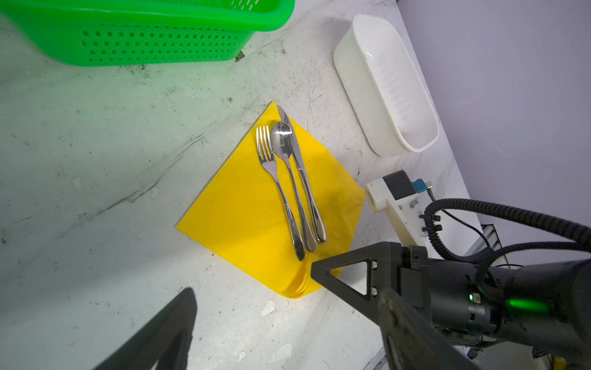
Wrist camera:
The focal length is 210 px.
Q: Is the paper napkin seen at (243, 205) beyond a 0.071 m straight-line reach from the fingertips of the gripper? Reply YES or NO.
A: YES
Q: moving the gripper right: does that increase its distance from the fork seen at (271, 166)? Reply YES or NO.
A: YES
